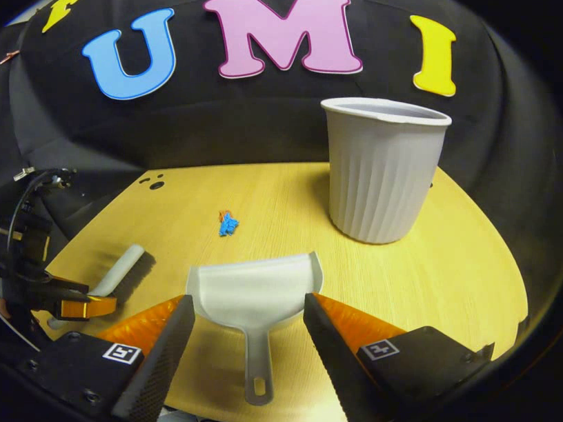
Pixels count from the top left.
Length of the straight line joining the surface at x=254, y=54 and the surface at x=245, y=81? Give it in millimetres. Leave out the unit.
99
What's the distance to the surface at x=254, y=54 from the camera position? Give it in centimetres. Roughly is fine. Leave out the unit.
45
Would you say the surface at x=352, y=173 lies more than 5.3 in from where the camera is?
Yes.
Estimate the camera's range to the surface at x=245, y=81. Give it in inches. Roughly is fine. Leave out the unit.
20
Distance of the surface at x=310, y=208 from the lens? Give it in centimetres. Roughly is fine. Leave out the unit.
49
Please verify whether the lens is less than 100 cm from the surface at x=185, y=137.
Yes.
